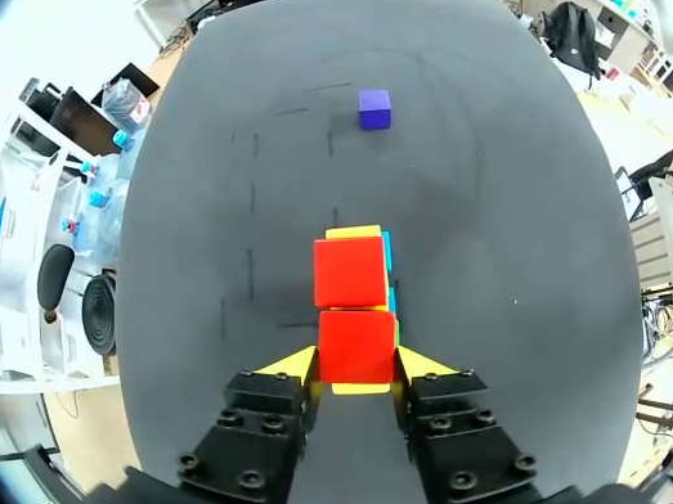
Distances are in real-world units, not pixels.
[INFO] measured distance pixel (305, 309) to pixel (324, 243): 12.7 cm
[INFO] measured distance pixel (281, 397) to pixel (440, 84): 34.9 cm
[INFO] measured distance pixel (400, 98) to pixel (184, 166): 27.5 cm
[INFO] closer to camera (pixel (324, 243) vs pixel (292, 248)): Pixel (324, 243)
[INFO] pixel (305, 309) depth from viewpoint: 23.2 cm
[INFO] pixel (440, 84) depth: 26.9 cm
